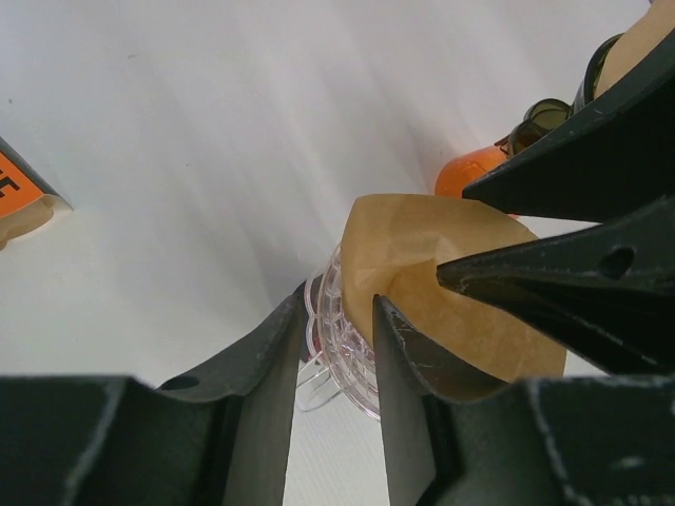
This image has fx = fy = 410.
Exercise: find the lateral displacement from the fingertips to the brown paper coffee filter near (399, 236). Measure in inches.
1.0 right
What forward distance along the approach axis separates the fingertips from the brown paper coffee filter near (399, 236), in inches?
1.2
